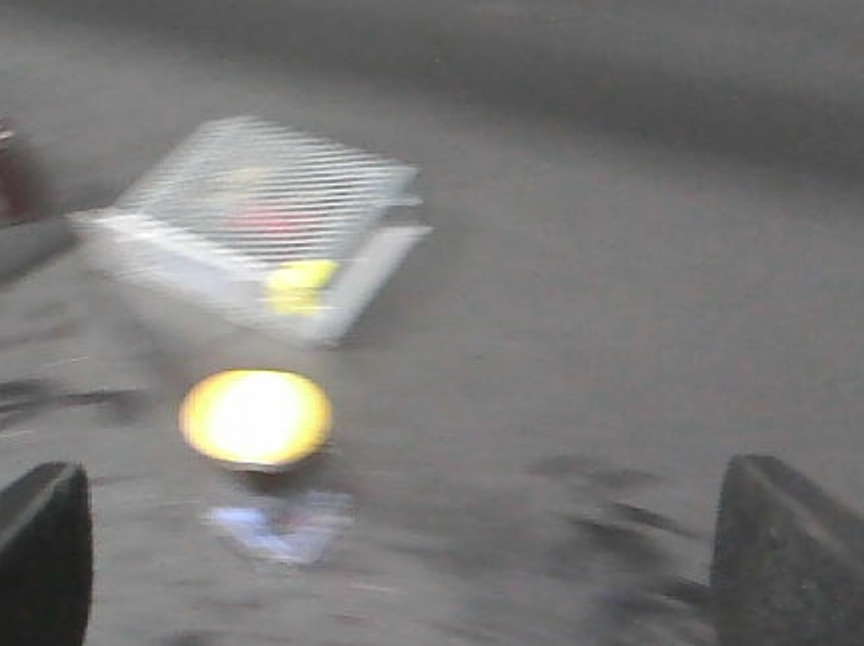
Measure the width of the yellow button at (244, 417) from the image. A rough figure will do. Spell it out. Four centimetres.
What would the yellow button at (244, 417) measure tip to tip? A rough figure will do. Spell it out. Seven centimetres.
